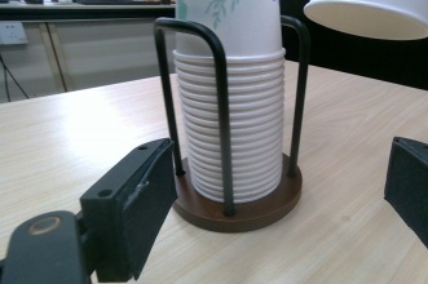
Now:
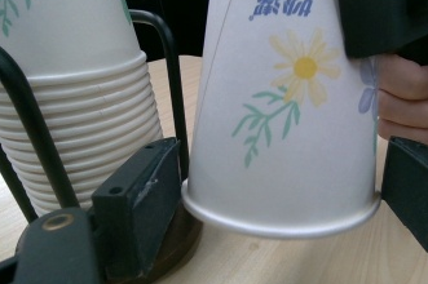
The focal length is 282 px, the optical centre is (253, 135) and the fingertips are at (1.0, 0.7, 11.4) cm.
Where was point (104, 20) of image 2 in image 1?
[269, 21]
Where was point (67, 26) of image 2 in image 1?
[250, 24]
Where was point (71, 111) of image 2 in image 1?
[242, 83]
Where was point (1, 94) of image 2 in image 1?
[201, 67]
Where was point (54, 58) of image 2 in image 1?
[239, 45]
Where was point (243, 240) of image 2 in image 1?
[337, 212]
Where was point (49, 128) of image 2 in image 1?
[229, 94]
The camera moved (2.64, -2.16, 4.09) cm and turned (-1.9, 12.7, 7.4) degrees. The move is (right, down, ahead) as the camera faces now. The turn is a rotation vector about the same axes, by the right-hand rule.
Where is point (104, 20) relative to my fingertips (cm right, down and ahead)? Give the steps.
Same point in image 1: (269, 21)
Lens distortion: small
Without the rotation = (269, 21) rotated by (1.9, -12.7, -7.4) degrees = (190, 11)
Disparity in x = 190 − 104 = 86 px
Pixels from centre = 190 − 253 = -63 px
Depth = (focal length × move right − pixels from centre × move ahead) / disparity = (282 × 2.64 − (-63) × 4.09) / 86 = (744.48 − (-257.67)) / 86 = 1002.15 / 86 = 11.7 cm
Right of the camera = (x − centre x) × depth / focal length = (104 − 253) × 11.7 / 282 = -6.2 cm
Down from the camera = (y − centre y) × depth / focal length = (20 − 135) × 11.7 / 282 = -4.8 cm
From the fingertips = (right, down, depth) − fingertips = (-6.2, -4.8, 11.7) − (1.0, 0.7, 11.4) = (-7.2, -5.5, 0.3) cm
Between the fingers? no
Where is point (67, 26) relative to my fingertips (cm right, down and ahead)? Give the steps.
Same point in image 1: (250, 24)
Lens distortion: small
Without the rotation = (250, 24) rotated by (1.9, -12.7, -7.4) degrees = (170, 15)
Disparity in x = 170 − 67 = 103 px
Pixels from centre = 170 − 253 = -83 px
Depth = (focal length × move right − pixels from centre × move ahead) / disparity = (282 × 2.64 − (-83) × 4.09) / 103 = (744.48 − (-339.47)) / 103 = 1083.95 / 103 = 10.5 cm
Right of the camera = (x − centre x) × depth / focal length = (67 − 253) × 10.5 / 282 = -6.9 cm
Down from the camera = (y − centre y) × depth / focal length = (26 − 135) × 10.5 / 282 = -4.1 cm
From the fingertips = (right, down, depth) − fingertips = (-6.9, -4.1, 10.5) − (1.0, 0.7, 11.4) = (-7.9, -4.8, -0.9) cm
Between the fingers? no
